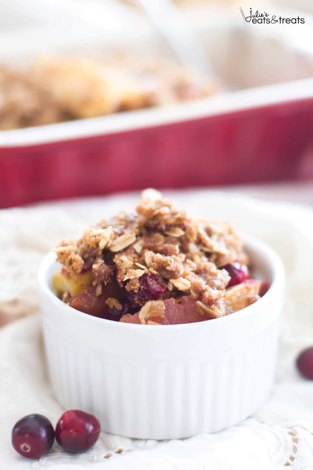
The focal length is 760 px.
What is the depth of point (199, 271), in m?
0.294
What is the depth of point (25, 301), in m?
0.344
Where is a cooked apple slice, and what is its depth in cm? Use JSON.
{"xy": [169, 312], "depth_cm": 27.8}
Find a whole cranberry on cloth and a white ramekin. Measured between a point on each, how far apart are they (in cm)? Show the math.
Whole cranberry on cloth: pixel (77, 431), depth ≈ 27.6 cm
White ramekin: pixel (164, 362), depth ≈ 27.8 cm
Gap in the image plane ≈ 4.0 cm
Depth gap = 27.8 - 27.6 = 0.2 cm
Total distance = √(gap in the image plane² + depth gap²) = √(4.0² + 0.2²) = 4.0 cm
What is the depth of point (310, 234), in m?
0.366
